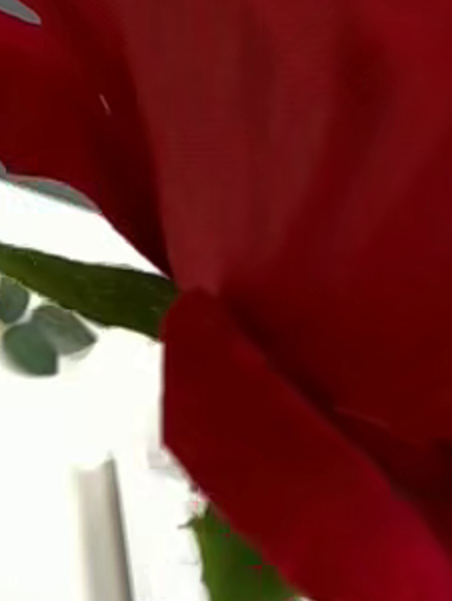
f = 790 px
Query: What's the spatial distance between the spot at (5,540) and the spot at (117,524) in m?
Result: They're about 0.109 meters apart.
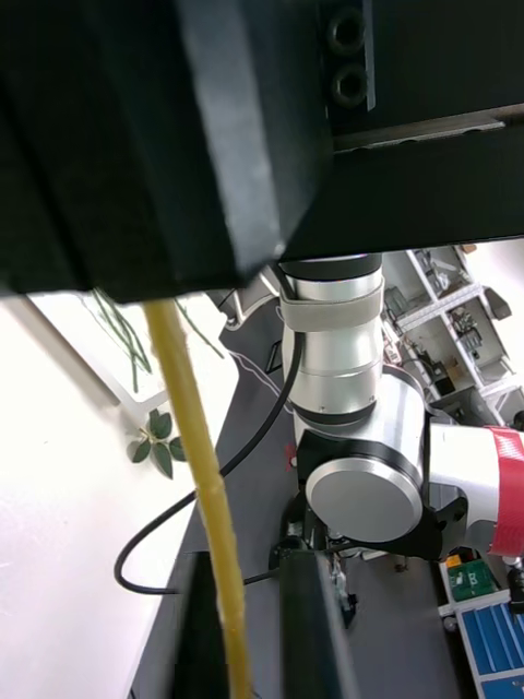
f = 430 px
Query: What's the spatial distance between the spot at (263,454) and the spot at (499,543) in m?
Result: They're about 2.317 meters apart.
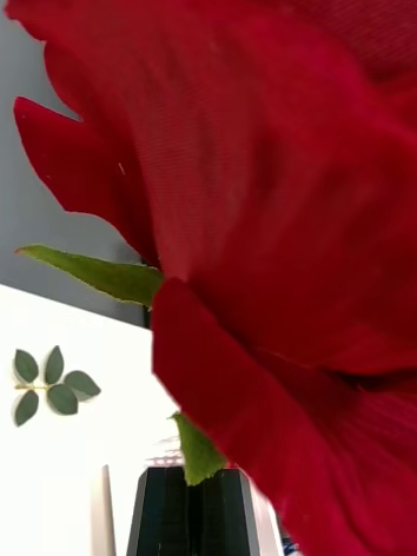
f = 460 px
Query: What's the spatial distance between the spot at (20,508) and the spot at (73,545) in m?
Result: They're about 0.088 meters apart.
